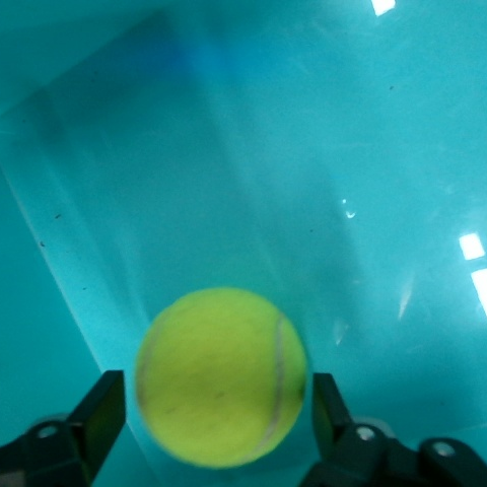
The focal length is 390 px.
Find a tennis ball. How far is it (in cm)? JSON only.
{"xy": [220, 359], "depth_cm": 14.1}
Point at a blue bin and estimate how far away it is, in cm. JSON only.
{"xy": [351, 161], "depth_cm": 15.8}
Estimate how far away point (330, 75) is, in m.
0.15
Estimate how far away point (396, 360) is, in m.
0.17
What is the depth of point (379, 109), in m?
0.15
